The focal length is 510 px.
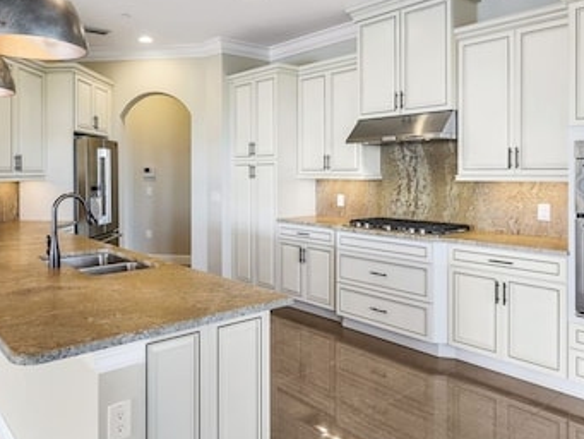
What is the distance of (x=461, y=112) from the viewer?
13.2 ft

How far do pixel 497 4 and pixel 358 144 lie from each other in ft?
5.07

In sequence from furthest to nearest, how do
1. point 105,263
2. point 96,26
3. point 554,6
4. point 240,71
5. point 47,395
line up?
point 240,71 → point 96,26 → point 554,6 → point 105,263 → point 47,395

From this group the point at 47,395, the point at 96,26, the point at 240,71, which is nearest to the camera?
the point at 47,395

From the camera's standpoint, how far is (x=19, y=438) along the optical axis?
2291 millimetres

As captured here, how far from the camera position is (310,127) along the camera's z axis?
17.0 feet

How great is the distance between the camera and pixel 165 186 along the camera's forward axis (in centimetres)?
775

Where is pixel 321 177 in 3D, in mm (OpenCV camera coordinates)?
(268, -427, 5160)

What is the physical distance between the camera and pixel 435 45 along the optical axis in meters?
4.05

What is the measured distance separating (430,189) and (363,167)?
2.01ft

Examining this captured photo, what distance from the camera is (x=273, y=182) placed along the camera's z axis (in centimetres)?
531

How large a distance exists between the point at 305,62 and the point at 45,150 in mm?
2937

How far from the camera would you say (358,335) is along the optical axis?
4478 mm

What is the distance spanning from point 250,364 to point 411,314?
2.34 meters

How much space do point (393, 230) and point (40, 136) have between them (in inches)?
130

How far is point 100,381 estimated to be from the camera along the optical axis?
1.53 metres

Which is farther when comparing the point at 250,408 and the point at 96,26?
the point at 96,26

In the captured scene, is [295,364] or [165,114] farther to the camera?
[165,114]

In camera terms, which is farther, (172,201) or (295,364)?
(172,201)

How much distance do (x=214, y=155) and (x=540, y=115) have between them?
3323 millimetres

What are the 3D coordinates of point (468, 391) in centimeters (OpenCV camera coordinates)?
(107, 106, 342)

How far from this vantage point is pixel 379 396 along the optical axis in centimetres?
330

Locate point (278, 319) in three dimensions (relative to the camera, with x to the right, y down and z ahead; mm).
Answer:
(-151, 928, 4889)
